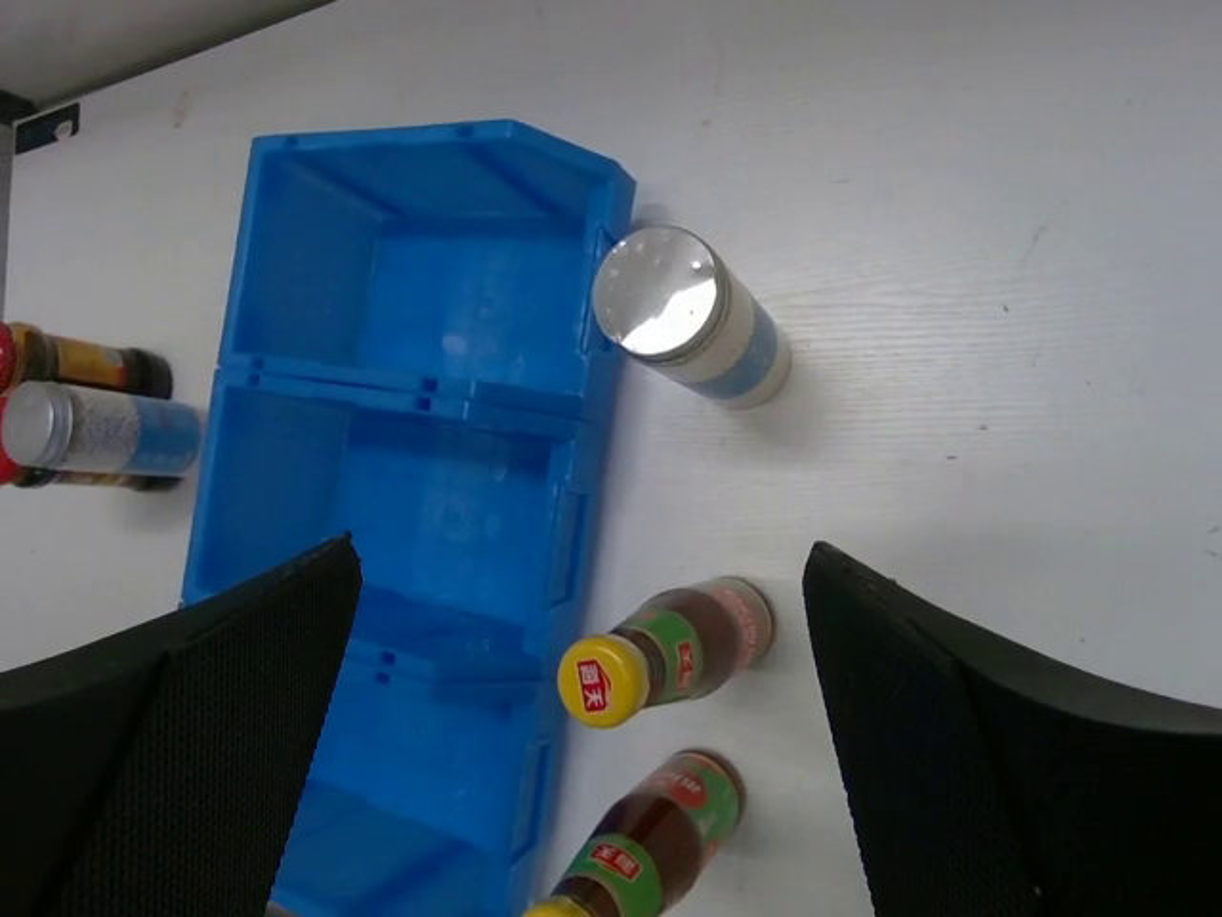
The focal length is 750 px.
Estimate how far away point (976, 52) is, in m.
0.409
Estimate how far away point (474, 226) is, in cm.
53.7
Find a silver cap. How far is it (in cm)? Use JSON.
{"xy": [659, 285], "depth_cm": 31.7}
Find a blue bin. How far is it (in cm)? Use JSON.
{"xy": [413, 390], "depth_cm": 41.4}
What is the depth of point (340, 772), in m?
0.554
